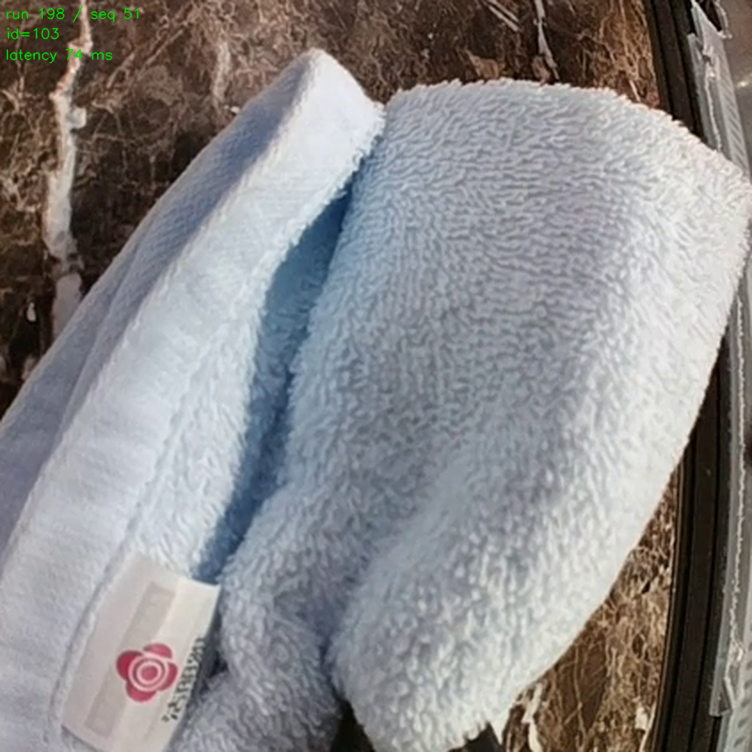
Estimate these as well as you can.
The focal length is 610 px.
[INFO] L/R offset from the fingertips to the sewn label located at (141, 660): 3.9 cm to the left
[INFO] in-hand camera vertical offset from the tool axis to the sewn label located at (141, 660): 2.3 cm up
